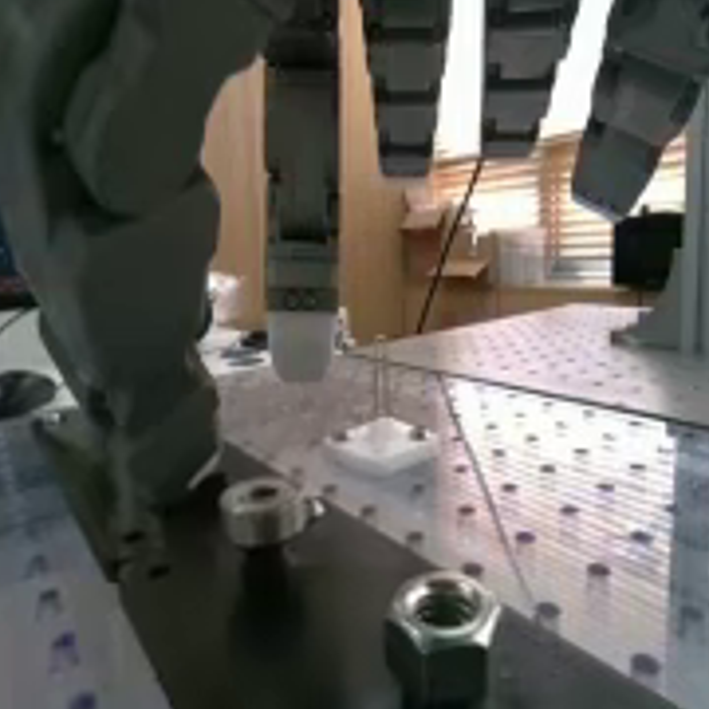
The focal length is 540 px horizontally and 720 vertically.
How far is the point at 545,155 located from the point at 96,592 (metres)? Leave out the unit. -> 2.92
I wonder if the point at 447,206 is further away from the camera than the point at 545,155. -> Yes
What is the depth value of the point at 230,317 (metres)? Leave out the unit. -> 1.21
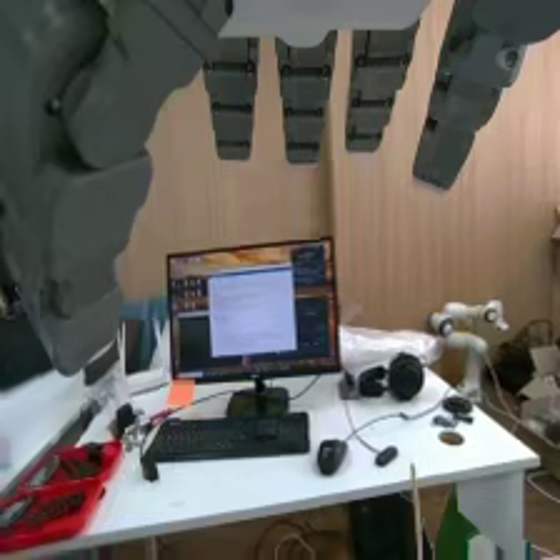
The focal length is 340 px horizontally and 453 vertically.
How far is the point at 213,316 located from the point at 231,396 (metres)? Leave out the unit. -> 0.22
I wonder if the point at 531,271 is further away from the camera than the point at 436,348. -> Yes
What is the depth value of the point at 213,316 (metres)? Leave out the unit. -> 1.08
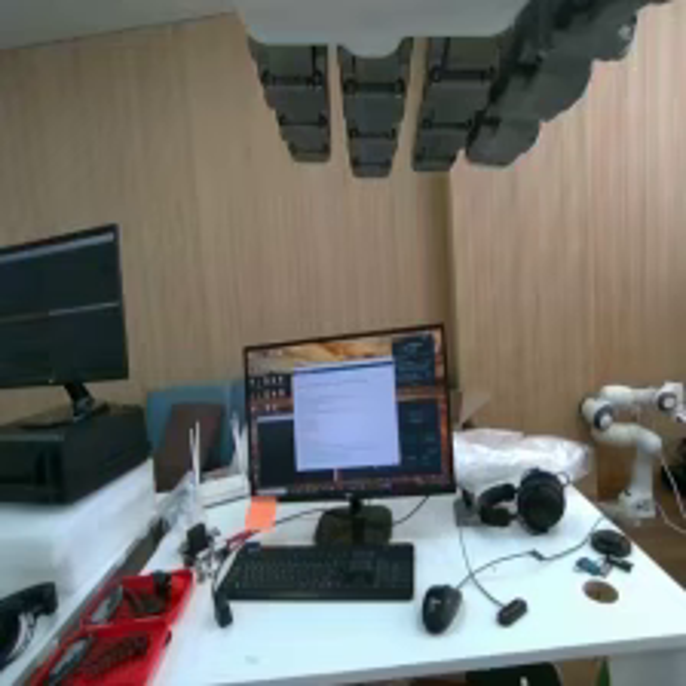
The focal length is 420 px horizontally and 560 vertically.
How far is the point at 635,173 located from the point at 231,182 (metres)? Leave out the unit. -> 2.48
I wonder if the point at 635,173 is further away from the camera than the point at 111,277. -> Yes
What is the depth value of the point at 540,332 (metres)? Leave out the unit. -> 2.51
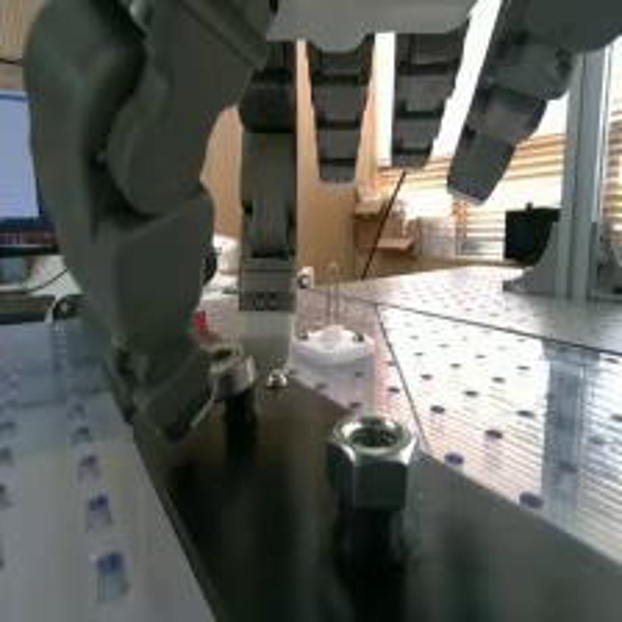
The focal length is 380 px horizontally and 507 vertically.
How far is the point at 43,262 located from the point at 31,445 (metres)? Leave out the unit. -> 1.09
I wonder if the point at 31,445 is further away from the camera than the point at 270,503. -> Yes
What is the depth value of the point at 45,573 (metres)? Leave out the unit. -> 0.09
